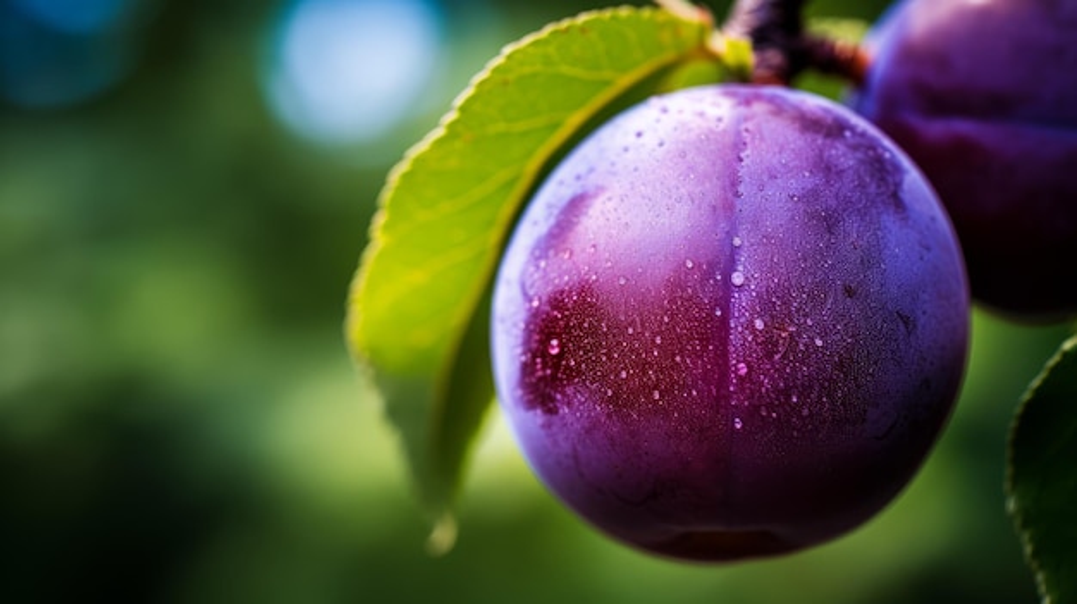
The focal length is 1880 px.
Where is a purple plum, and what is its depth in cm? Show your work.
Pixel: (730, 322)
Endpoints: (558, 494), (902, 154)
Apparent size = √((902 - 558)² + (494 - 154)²) = 484 px
True size ≈ 5.1 cm
Depth = focal length × true size / apparent size = 1880 × 5.1 / 484 = 19.8 cm
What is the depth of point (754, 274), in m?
0.194
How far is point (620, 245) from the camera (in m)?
0.199
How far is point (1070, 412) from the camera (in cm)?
20.5
